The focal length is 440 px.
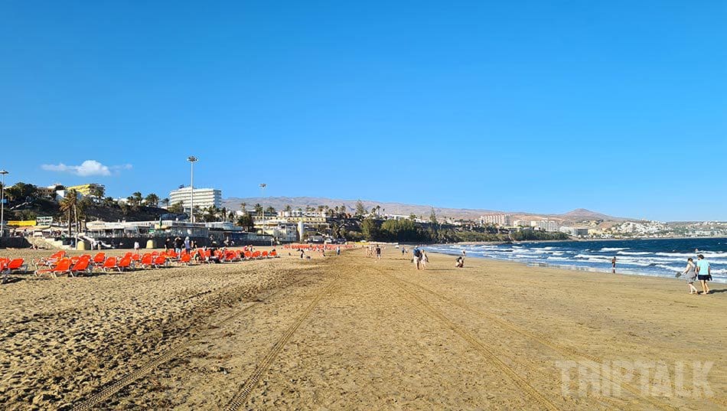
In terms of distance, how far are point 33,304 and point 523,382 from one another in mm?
10720

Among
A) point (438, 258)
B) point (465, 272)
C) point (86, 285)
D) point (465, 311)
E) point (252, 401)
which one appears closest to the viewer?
point (252, 401)

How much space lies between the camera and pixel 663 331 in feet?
29.6

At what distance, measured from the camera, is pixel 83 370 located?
557 cm

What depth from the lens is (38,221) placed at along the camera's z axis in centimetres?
7794

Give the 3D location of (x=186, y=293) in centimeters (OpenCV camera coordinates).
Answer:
(-517, 257, 1295)

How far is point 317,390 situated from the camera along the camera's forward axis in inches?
203

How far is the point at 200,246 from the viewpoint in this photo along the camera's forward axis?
179 feet

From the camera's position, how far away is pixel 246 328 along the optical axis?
8.49 m

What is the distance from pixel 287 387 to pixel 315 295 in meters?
8.38

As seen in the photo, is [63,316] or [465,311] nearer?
[63,316]

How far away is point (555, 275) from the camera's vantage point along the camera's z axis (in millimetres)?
24875

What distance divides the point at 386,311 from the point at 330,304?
5.50ft

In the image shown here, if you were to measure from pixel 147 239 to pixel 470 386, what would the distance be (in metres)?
52.0

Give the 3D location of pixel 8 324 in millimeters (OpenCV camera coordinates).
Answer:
(-6466, 2172, 8070)

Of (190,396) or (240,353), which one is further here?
(240,353)

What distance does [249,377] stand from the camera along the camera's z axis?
555 centimetres

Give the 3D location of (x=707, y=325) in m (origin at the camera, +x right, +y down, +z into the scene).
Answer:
(7.55, 2.64, 9.74)

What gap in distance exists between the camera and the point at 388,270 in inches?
1010

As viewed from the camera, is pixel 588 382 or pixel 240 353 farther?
pixel 240 353

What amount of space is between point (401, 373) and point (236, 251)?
33300 millimetres

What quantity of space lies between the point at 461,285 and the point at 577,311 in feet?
20.9

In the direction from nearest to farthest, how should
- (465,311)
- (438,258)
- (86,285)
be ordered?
1. (465,311)
2. (86,285)
3. (438,258)
